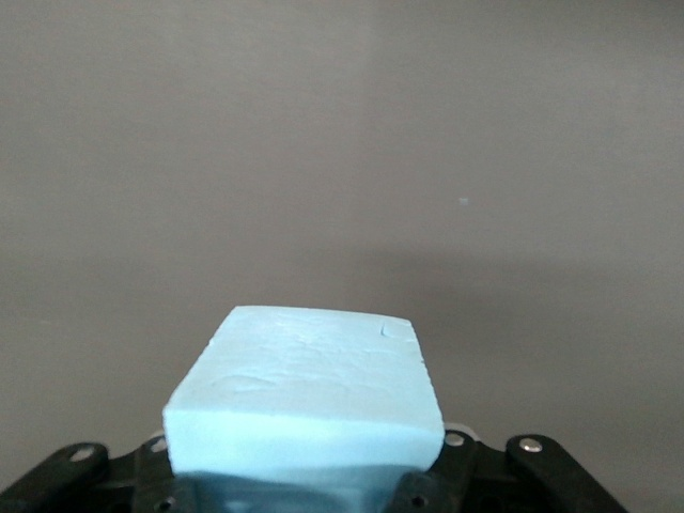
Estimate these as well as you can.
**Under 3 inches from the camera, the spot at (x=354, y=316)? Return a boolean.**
False

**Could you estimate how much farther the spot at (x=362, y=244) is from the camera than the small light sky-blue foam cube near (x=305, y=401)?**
That's about 15.7 inches.

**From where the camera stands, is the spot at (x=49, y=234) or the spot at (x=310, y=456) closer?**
The spot at (x=310, y=456), by the look of it.

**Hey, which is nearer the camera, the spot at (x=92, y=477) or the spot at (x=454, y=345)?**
The spot at (x=92, y=477) is closer.

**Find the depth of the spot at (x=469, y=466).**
Looks like 4.1 inches.

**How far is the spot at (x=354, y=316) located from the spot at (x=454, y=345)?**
The distance is about 16.7 inches.

